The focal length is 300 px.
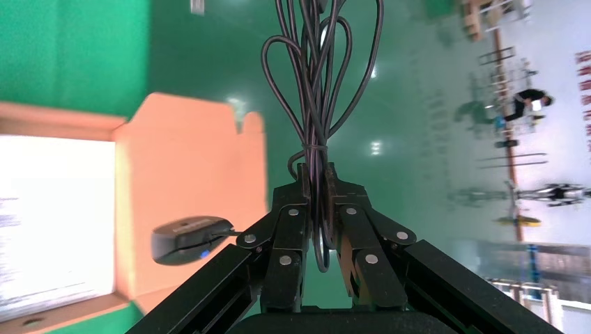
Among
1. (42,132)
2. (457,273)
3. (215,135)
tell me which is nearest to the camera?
(457,273)

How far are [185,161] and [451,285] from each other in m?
0.454

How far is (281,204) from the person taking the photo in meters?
0.122

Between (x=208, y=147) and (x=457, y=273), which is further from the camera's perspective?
(x=208, y=147)

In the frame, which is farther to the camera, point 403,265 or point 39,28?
point 39,28

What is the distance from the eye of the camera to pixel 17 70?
0.382 m

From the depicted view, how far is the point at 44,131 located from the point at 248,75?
389 millimetres

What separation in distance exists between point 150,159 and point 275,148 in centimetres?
30.8

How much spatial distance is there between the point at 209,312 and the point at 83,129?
44.9 cm

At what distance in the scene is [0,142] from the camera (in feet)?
1.178

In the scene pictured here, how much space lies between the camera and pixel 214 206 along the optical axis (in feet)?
1.656

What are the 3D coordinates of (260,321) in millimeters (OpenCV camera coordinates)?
(-8, 33, 67)

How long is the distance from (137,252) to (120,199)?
80mm

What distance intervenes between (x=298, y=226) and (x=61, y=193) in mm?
421

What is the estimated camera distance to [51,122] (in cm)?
39.8

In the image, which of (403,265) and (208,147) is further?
(208,147)

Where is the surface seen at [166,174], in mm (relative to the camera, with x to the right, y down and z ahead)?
(-196, 6, 453)

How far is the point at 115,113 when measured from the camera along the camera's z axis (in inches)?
18.06

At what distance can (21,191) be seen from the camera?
1.196 ft

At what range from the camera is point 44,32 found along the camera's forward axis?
0.408 m

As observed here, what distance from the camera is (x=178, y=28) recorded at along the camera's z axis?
55.6 centimetres

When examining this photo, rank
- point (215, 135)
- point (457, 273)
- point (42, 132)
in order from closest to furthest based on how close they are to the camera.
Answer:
point (457, 273) < point (42, 132) < point (215, 135)

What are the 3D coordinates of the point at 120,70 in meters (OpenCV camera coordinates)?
(-0.278, -0.157, 0.472)
